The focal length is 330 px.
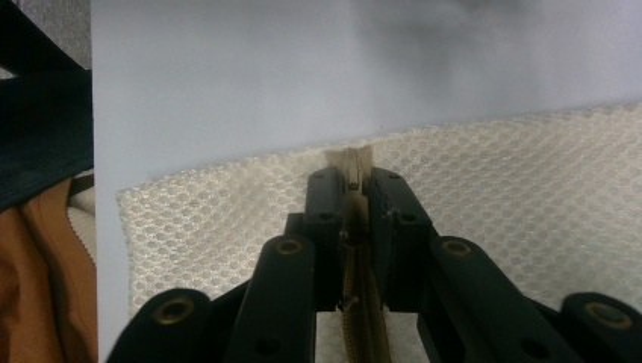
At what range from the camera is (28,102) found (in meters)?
0.283

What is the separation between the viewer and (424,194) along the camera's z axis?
11.5 centimetres

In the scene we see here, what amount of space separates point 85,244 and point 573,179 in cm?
23.5

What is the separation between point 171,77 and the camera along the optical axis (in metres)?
0.130

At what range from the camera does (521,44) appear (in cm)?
12.1

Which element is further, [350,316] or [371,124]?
[371,124]

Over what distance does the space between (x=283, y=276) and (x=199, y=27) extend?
4.50 inches

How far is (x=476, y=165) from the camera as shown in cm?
11.4

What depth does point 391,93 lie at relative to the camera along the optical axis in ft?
0.401

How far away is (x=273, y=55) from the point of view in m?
0.128

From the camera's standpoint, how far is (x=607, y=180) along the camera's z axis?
10.8cm

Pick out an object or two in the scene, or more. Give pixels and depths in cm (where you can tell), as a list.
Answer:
- zipper teeth (362, 324): 8.8 cm
- mesh (530, 182)

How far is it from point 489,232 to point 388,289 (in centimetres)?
5.9

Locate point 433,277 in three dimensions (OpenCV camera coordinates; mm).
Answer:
(22, 19, 64)

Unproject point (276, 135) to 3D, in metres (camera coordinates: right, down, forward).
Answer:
(-0.016, -0.017, 0.123)

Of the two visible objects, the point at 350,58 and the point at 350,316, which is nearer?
the point at 350,316

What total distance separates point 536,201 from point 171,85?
141 mm
